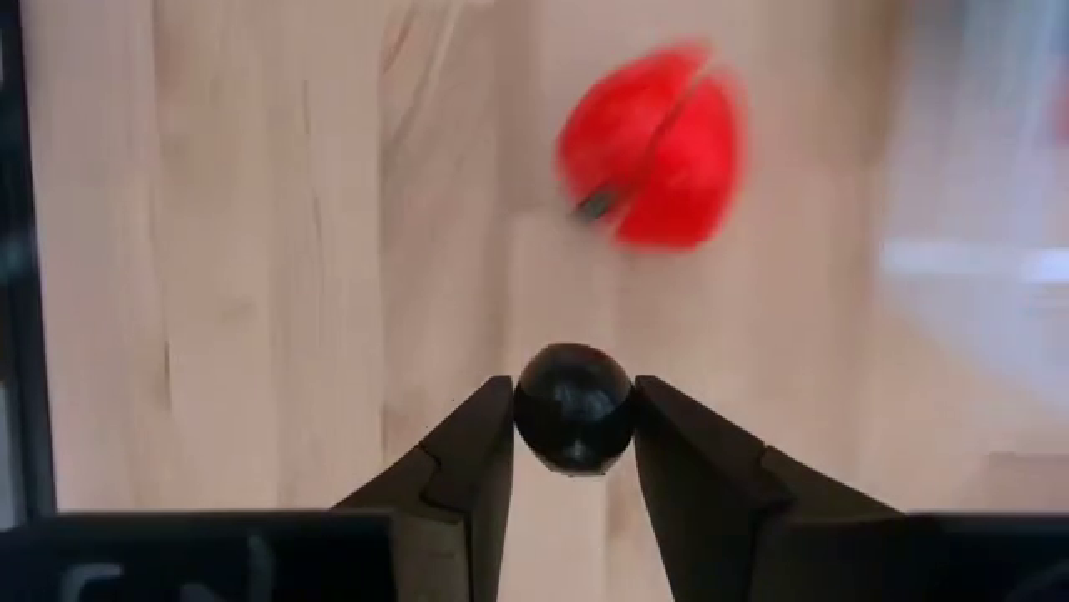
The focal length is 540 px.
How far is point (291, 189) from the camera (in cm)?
20.3
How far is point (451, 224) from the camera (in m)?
0.20
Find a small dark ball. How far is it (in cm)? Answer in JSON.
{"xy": [573, 390], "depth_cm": 9.2}
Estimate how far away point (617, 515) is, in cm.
20.7
